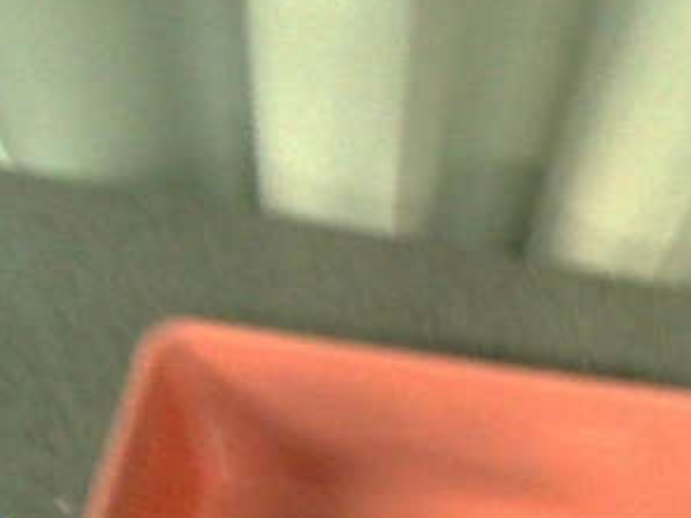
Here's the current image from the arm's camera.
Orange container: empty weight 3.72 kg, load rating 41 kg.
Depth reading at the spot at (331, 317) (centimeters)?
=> 47.6 centimeters.
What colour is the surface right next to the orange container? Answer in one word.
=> Grey
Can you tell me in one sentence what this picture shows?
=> A blurry close view shows the corner of an orange-red plastic container on a dark grey surface, with pale greenish vertical folds or panels behind it.
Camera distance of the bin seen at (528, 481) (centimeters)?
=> 38.1 centimeters.
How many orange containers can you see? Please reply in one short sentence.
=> There is one orange container.
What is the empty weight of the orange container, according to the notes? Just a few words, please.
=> 3.72 kg
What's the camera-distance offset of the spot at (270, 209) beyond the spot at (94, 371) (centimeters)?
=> 8.3 centimeters.
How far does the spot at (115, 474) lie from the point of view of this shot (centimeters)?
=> 30.1 centimeters.
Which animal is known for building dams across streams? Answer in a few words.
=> The beaver
